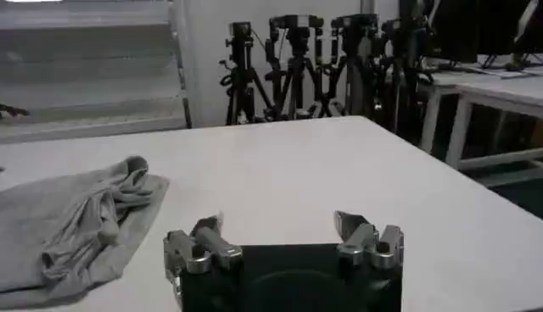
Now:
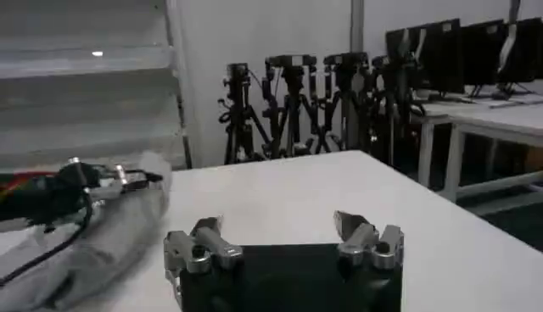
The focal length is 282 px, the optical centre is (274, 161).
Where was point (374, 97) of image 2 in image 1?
[381, 64]
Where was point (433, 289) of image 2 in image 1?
[424, 249]
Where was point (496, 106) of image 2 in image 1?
[508, 77]
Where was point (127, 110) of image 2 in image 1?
[126, 69]
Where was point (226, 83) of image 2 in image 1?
[228, 43]
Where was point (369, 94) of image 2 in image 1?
[376, 60]
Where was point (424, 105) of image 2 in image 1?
[433, 74]
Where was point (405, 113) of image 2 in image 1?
[412, 82]
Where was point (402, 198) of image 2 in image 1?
[402, 164]
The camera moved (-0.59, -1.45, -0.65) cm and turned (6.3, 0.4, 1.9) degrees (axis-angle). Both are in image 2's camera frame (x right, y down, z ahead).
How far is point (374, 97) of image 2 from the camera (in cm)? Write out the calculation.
Match in image 1: (381, 64)
Lens distortion: small
Corrected for the turn = (381, 64) rotated by (-6.3, -0.4, -1.9) degrees = (373, 94)
Parallax in y = 94 - 97 = -3 px, too small to triangulate
Depth ≈ 142.1 cm
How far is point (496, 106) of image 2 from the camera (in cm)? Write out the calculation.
Match in image 1: (508, 77)
Lens distortion: small
Corrected for the turn = (508, 77) rotated by (-6.3, -0.4, -1.9) degrees = (496, 103)
Parallax in y = 103 - 106 = -3 px, too small to triangulate
Depth ≈ 136.1 cm
